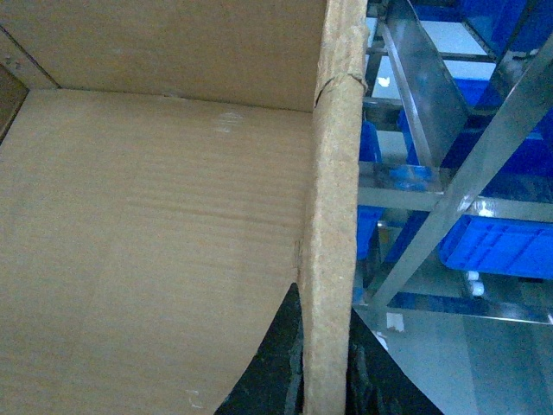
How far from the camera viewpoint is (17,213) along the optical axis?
0.276 m

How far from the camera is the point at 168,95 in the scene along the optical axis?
0.308 m

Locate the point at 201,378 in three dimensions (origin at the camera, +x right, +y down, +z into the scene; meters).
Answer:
(-0.050, 0.106, 0.227)

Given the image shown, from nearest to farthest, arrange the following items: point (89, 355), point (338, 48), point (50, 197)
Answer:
point (338, 48), point (89, 355), point (50, 197)

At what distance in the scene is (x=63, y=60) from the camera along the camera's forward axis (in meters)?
0.288

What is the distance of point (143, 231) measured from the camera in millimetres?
264

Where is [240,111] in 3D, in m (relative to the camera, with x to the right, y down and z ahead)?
(-0.033, -0.090, 0.301)

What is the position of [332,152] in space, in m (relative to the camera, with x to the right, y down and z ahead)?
(0.012, -0.014, 0.078)

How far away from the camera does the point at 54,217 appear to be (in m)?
0.272

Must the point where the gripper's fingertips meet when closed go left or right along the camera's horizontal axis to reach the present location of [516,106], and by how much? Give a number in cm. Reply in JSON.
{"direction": "right", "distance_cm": 20.6}

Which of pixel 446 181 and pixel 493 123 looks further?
pixel 446 181

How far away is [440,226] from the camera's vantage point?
1.549 feet

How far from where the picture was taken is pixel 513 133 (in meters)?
0.329

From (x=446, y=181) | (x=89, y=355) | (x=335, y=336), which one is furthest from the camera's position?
(x=446, y=181)

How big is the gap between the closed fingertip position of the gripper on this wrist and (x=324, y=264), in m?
0.033

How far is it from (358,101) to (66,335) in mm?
249

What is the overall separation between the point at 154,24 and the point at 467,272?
88.9 cm

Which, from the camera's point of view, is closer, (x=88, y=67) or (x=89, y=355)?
(x=89, y=355)

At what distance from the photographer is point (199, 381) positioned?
0.741ft

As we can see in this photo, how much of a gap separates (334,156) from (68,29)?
0.269m

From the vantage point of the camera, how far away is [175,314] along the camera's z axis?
0.241m

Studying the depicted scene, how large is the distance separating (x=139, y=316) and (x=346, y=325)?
0.206 metres

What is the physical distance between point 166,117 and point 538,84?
321 millimetres

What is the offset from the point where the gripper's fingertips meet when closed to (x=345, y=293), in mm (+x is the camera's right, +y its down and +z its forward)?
(5, -7, -30)

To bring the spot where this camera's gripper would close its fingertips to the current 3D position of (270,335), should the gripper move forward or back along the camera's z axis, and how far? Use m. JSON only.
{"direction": "back", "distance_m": 0.028}

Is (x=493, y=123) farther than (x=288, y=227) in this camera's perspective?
Yes
